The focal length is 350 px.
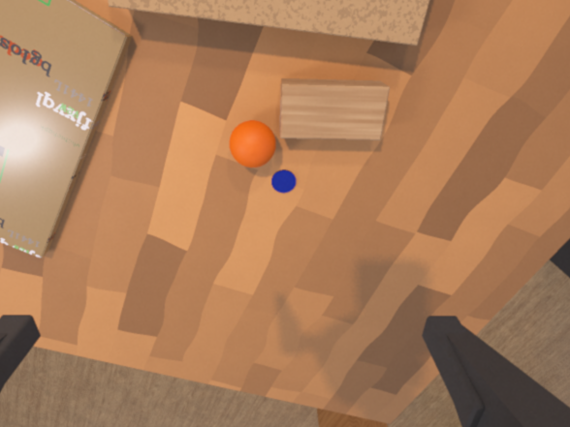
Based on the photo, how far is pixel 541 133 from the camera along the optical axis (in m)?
0.329

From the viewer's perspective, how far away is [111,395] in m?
1.936

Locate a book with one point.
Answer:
(32, 105)

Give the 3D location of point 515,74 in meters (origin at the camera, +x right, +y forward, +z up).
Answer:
(0.194, 0.302, 0.118)

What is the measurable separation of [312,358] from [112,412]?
6.815 ft

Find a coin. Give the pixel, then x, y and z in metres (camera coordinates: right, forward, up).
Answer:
(283, 181), at (-0.001, 0.340, 0.031)

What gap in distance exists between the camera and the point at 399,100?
308 millimetres

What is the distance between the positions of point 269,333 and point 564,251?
1.474 metres

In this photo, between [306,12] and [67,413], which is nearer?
[306,12]

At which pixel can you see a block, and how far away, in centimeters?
(332,108), 27.9 centimeters

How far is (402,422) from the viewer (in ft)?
7.148

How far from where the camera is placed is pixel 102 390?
1912 mm

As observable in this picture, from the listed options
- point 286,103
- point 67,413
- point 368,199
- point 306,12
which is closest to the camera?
point 306,12

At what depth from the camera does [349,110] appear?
0.281 meters

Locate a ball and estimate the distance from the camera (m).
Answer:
(252, 143), 0.282 m

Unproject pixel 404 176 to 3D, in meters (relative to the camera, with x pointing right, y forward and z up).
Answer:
(0.116, 0.345, 0.036)

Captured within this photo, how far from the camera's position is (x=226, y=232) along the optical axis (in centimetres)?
36.9

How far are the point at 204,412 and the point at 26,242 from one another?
2.051 metres

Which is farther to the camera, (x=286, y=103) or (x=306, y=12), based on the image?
(x=286, y=103)

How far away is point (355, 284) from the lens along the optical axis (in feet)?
1.351

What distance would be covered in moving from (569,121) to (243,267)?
1.123 ft
